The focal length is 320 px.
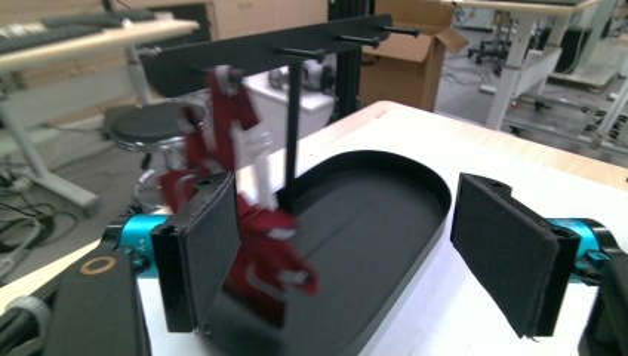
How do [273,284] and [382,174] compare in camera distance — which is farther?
[382,174]

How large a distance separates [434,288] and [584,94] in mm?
3087

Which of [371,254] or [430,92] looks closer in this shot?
[371,254]

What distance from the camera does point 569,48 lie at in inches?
101.68

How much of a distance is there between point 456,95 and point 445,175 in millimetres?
2370

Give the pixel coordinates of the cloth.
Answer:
[245, 215]

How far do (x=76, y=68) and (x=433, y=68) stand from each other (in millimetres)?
2172

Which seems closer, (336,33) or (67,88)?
(336,33)

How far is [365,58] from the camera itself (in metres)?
2.045

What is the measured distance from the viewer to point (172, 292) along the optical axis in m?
0.069

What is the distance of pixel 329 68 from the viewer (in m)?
2.322

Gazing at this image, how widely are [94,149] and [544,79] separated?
2.913 metres

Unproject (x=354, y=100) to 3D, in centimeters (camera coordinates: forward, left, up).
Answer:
(145.0, -18.3, 35.1)

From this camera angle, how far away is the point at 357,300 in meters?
0.266

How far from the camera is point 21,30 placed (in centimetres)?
118.4

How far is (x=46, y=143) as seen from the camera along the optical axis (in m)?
1.861

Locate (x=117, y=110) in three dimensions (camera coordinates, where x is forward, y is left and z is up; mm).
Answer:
(2128, 1309, 450)

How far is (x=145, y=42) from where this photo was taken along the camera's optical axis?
1263 millimetres
